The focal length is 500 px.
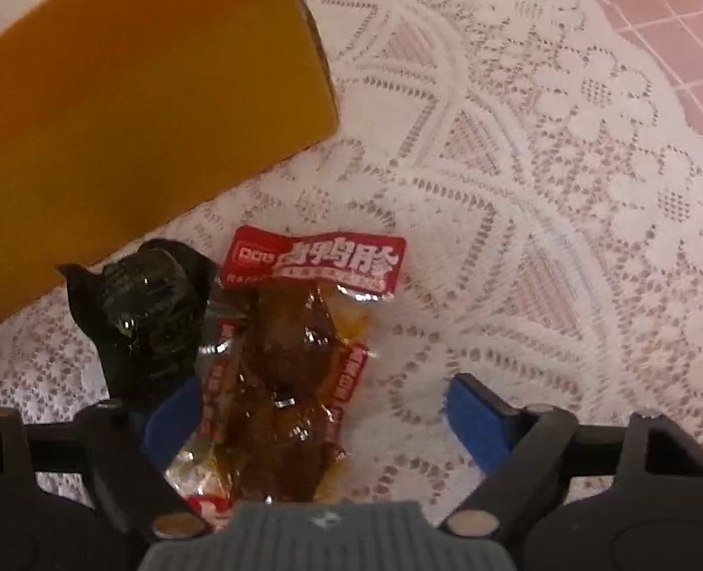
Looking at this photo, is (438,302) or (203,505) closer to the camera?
(203,505)

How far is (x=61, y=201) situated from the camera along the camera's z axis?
16.4 cm

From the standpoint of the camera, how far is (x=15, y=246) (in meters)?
0.169

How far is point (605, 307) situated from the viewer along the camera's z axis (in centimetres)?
16.0

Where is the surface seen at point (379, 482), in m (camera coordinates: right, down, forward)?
(0.009, 0.063, 0.153)

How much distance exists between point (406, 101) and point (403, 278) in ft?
0.272

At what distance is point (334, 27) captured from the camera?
235 millimetres

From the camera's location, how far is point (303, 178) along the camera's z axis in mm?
202

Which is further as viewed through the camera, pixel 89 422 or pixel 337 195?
pixel 337 195

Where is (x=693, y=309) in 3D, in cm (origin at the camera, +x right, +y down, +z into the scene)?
(12.6, 1.0, 15.4)

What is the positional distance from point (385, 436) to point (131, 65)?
0.143m

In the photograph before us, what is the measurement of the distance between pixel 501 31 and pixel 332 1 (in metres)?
0.095

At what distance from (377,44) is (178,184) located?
0.119 m

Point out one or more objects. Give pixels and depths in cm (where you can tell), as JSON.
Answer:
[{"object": "dark wrapped snack", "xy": [150, 316], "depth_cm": 15.8}, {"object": "red-labelled braised meat pack", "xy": [297, 366], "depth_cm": 15.8}, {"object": "white lace cloth", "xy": [534, 212]}]

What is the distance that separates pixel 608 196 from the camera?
17.6 centimetres

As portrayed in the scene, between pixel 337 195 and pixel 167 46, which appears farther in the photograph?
pixel 337 195

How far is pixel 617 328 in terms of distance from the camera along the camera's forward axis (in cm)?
15.7

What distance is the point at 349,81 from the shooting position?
0.218 meters
